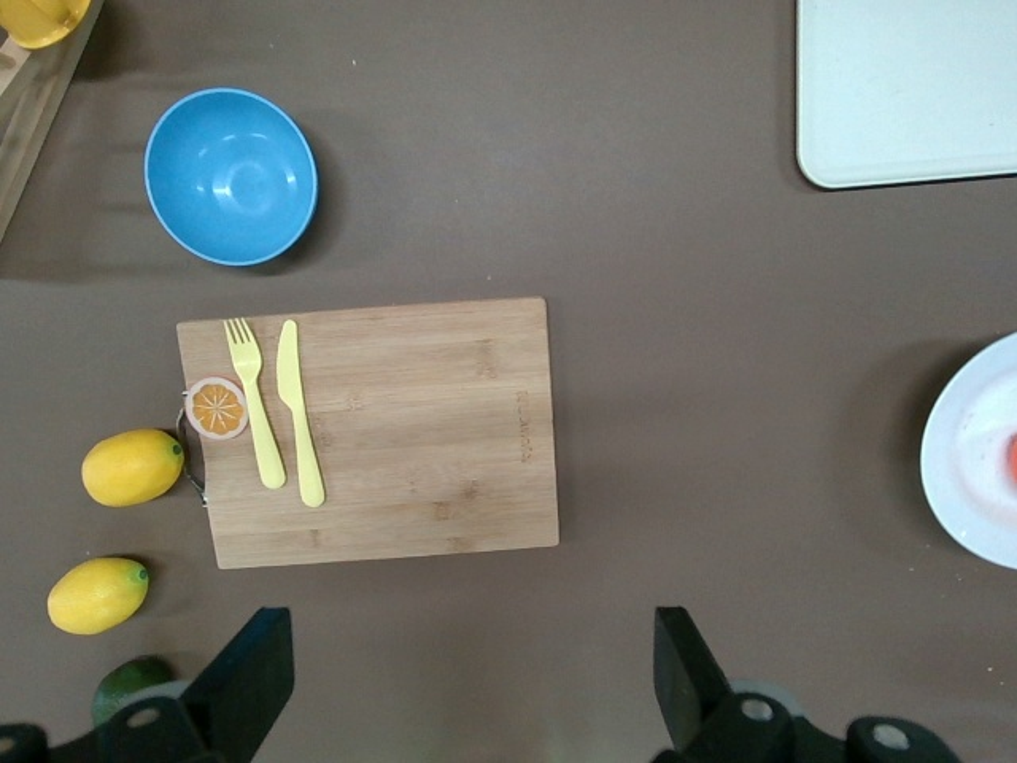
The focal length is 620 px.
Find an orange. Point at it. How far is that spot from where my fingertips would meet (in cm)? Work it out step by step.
Where the fingertips would meet: at (474, 621), depth ≈ 16.4 cm
Orange: at (216, 404), depth ≈ 55.4 cm
Forward = object depth - fingertip depth = 55.4 - 16.4 = 39.0 cm
Right of the fingertips ≈ -25.8 cm
Down from the fingertips ≈ -4.8 cm
Straight-line distance = √(forward² + right² + down²) = √(39.0² + (-25.8)² + (-4.8)²) = 47.0 cm
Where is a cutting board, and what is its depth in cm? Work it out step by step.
Pixel: (429, 396)
Edge pixels: (201, 444), (551, 421)
Size in pixels = √((551 - 201)² + (444 - 421)²) = 351 px
Actual size ≈ 32.3 cm
Distance from the camera = focal length × actual size / size in pixels = 620 × 32.3 / 351 = 57.1 cm
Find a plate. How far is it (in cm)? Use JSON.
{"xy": [970, 484], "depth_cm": 59.5}
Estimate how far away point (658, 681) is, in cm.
14.2
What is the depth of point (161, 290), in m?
0.55
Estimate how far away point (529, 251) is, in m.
0.55
